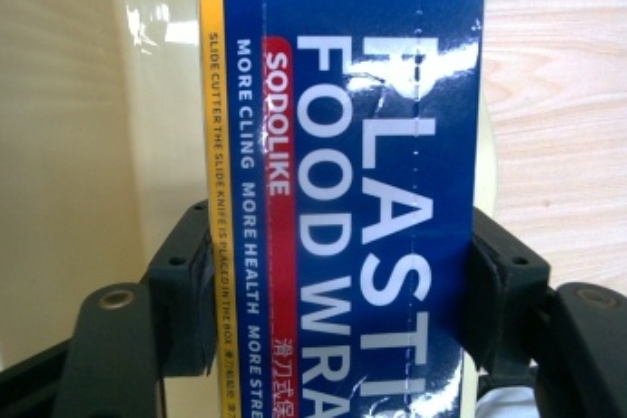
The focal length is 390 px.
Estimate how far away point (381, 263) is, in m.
0.08
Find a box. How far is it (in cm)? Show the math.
Position in the image: (350, 201)
Edges: (211, 200), (472, 200)
Size in pixels = 472 - 211 = 261 px
True size: about 5.3 cm
Depth = focal length * true size / size in pixels = 390 * 5.3 / 261 = 7.9 cm
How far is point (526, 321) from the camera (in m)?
0.07
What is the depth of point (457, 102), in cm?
7.5
